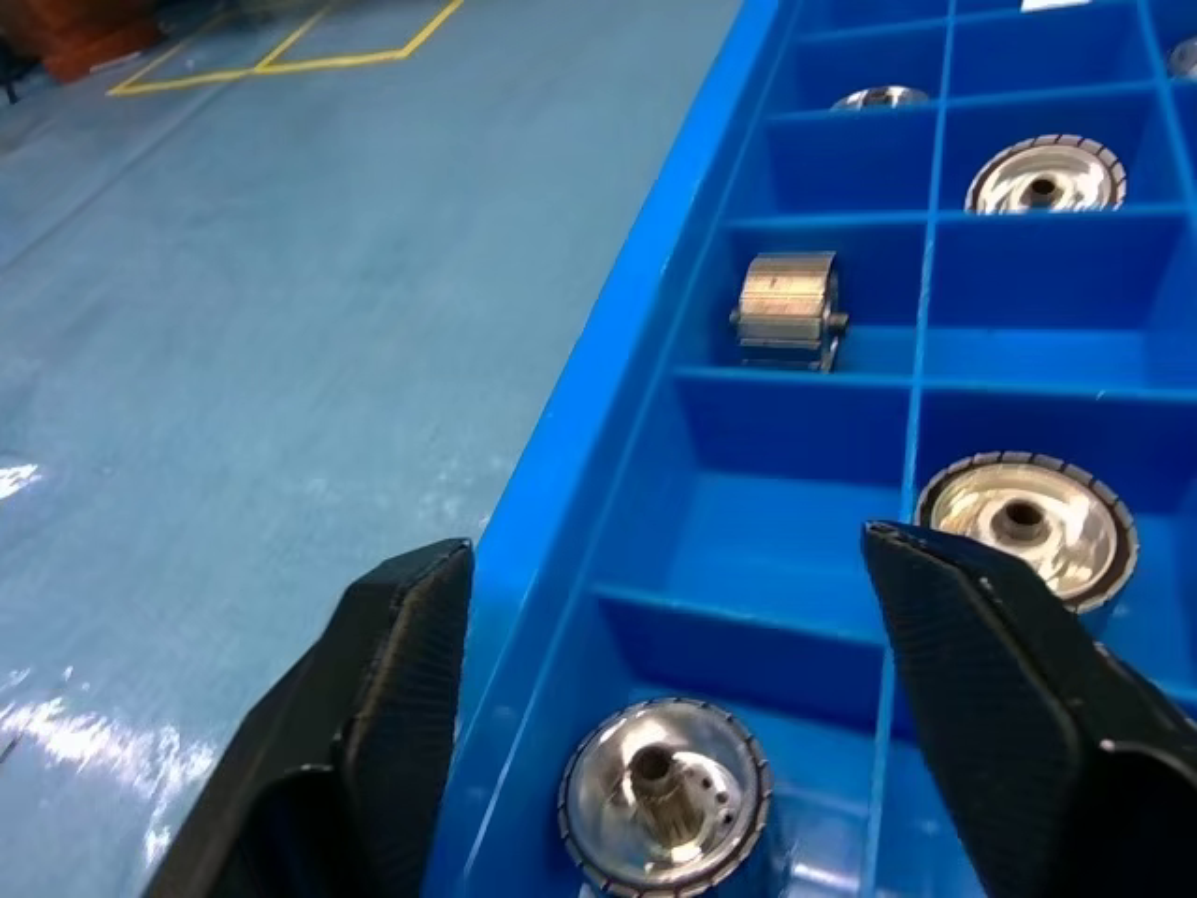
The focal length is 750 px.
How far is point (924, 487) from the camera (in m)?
0.159
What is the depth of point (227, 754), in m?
0.065
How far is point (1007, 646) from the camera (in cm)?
7.0
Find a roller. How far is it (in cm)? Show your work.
Location: (664, 807)
Endpoints: (558, 797), (769, 797)
Apparent size = 769 - 558 = 211 px
True size ~ 3.6 cm
Distance from the camera = focal length * true size / apparent size = 750 * 3.6 / 211 = 12.8 cm
